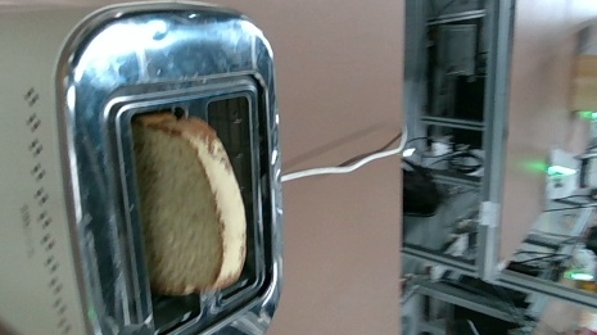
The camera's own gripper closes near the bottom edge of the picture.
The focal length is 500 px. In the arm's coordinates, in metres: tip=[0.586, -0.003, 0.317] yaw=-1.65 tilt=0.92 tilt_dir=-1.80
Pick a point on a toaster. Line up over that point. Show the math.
Toaster: pixel (9, 188)
Going straight down, the gripper lands at: (81, 230)
Error right in the image: about -0.005 m
Error up in the image: about 0.011 m
Image right, in the arm's axes = (cos(yaw), sin(yaw)) = (cos(-1.65), sin(-1.65)) = (-0.079, -0.997)
Image up, in the arm's axes = (-sin(yaw), cos(yaw)) = (0.997, -0.079)
Move = error right * image right + error up * image up = -0.005 * (-0.079, -0.997) + 0.011 * (0.997, -0.079) = (0.011, 0.004) m
New position = tip + move = (0.586, -0.003) + (0.011, 0.004) = (0.597, 0.001) m
Length of the move = sqrt(0.011^2 + 0.004^2) = 0.012 m
Lined up to begin with (within 0.02 m)? 0.012 < 0.02, so yes
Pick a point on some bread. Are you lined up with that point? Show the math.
Bread: pixel (182, 206)
Going straight down, the gripper lands at: (81, 230)
Error right in the image: about 0.048 m
Error up in the image: about 0.003 m
Image right, in the arm's axes = (cos(yaw), sin(yaw)) = (cos(-1.65), sin(-1.65)) = (-0.079, -0.997)
Image up, in the arm's axes = (-sin(yaw), cos(yaw)) = (0.997, -0.079)
Move = error right * image right + error up * image up = 0.048 * (-0.079, -0.997) + 0.003 * (0.997, -0.079) = (-0.001, -0.048) m
New position = tip + move = (0.586, -0.003) + (-0.001, -0.048) = (0.585, -0.051) m
Length of the move = sqrt((-0.001)^2 + (-0.048)^2) = 0.048 m
Lined up (within 0.02 m)? 0.048 >= 0.02, so no
